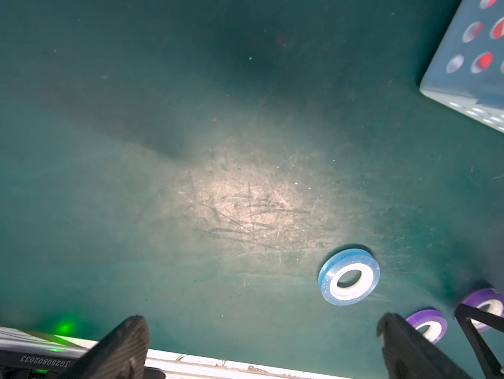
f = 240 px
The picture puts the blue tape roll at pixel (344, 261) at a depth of 20 cm.
